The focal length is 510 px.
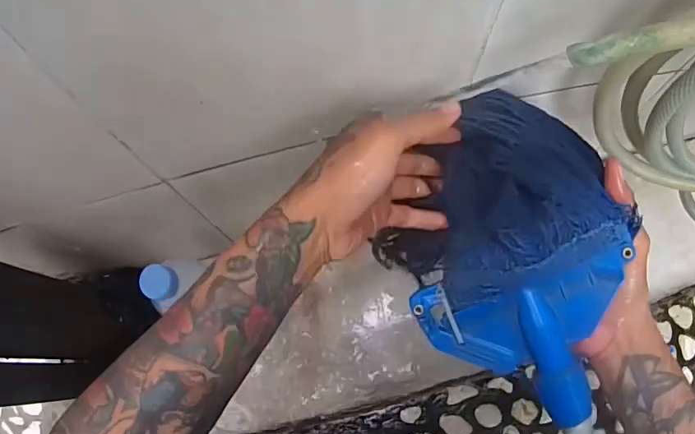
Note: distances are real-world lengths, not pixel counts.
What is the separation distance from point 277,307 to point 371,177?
98 mm

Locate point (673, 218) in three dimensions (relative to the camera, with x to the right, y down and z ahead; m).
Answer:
(0.483, 0.003, 0.638)

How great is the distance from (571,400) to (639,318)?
8.2cm

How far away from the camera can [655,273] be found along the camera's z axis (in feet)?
2.048

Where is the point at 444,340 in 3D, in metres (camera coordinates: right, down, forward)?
(0.073, 0.094, 0.372)

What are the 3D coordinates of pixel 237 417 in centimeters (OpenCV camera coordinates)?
(-14.2, 25.9, 60.4)

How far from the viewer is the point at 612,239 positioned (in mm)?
305

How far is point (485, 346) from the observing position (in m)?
0.364

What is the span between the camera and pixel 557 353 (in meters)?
0.340

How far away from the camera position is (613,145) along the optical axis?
15.95 inches

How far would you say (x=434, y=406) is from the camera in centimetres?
56.9

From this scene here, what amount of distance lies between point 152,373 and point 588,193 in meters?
0.302

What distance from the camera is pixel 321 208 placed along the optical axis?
11.92 inches

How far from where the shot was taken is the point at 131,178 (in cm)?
39.4

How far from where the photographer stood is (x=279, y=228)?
0.297 m
